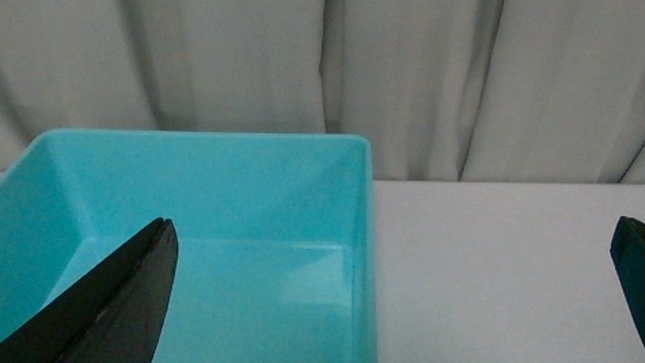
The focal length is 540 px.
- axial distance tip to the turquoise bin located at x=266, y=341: 16.0 centimeters
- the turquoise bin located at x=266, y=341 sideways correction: 5.6 centimeters left
